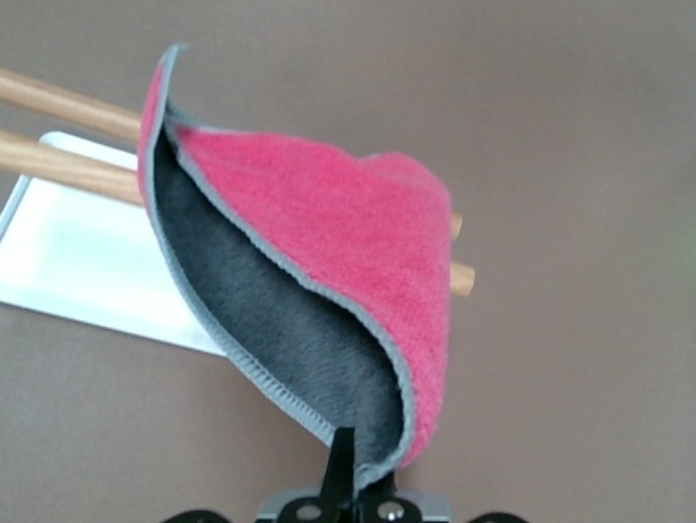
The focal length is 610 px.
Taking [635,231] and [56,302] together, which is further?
[635,231]

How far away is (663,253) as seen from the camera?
47.7 cm

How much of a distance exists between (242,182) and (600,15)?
1.574 feet

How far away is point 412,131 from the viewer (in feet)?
1.491

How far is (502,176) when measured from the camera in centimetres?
46.1

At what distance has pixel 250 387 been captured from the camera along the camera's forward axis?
1.219 feet

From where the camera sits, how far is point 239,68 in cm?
43.6

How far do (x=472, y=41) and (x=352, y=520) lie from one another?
1.484ft

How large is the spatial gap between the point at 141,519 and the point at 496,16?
1.495 ft

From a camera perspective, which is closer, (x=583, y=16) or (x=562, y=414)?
(x=562, y=414)

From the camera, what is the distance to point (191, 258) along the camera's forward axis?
0.666 feet

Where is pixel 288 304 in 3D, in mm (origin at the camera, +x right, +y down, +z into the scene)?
(-19, 13, 198)

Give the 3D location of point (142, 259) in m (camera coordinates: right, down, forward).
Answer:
(-0.122, -0.001, 0.379)

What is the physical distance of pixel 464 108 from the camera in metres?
0.473

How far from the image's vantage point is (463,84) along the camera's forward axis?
479 millimetres

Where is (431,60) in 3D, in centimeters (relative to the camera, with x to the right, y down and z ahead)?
(6.7, -16.1, 47.9)

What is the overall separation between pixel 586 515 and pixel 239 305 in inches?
12.36

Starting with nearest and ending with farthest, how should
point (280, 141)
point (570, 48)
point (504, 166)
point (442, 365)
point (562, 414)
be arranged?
point (442, 365) < point (280, 141) < point (562, 414) < point (504, 166) < point (570, 48)

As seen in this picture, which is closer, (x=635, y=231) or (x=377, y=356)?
(x=377, y=356)

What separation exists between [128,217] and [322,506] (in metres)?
0.301

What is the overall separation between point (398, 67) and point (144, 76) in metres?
0.185

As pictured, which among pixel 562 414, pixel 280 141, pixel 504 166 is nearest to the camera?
pixel 280 141

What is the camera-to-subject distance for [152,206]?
19.9cm
